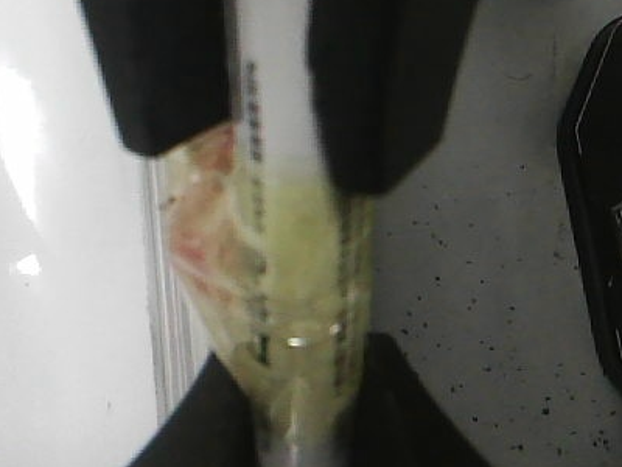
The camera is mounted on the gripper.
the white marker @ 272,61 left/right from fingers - 3 millimeters to the left.
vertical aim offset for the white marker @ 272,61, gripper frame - 55 millimeters up.
